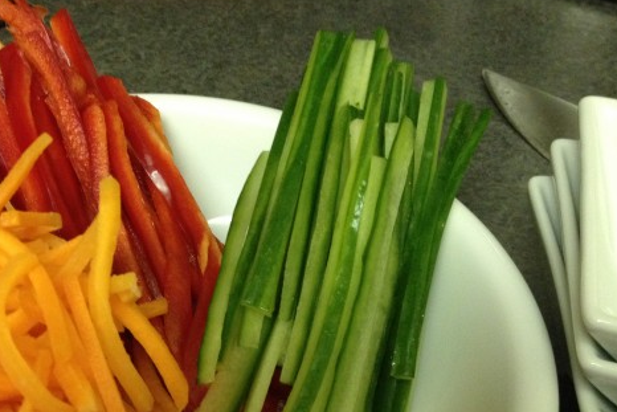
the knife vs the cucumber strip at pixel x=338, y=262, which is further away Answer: the knife
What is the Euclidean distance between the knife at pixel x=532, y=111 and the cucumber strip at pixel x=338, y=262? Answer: around 16.3 cm
